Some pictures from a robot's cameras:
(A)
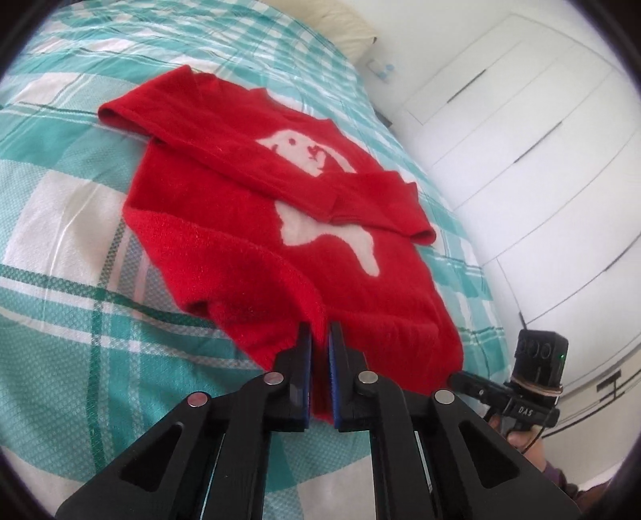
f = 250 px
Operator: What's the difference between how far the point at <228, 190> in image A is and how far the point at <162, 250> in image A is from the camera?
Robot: about 7.0 cm
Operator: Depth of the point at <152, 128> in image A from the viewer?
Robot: about 15.2 cm
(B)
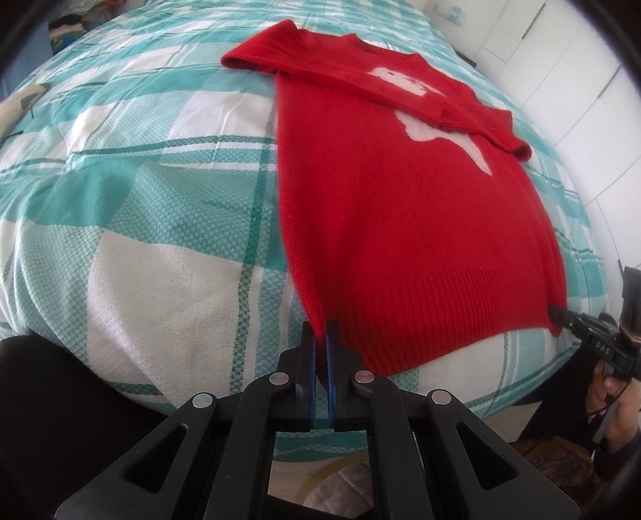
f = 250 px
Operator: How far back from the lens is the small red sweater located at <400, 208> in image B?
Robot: about 15.3 cm
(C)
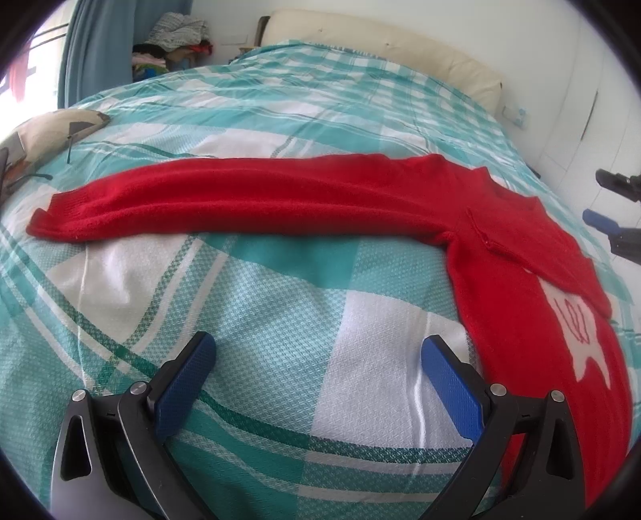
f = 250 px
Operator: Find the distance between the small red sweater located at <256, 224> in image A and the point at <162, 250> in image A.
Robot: about 8.2 cm
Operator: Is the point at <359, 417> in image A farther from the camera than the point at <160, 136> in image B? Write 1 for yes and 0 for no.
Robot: 0
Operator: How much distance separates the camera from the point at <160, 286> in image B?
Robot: about 9.9 cm
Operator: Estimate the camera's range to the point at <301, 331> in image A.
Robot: about 10.8 cm
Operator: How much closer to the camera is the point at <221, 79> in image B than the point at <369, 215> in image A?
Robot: 10.2 cm
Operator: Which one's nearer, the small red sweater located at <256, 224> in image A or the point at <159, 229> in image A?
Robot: the point at <159, 229> in image A
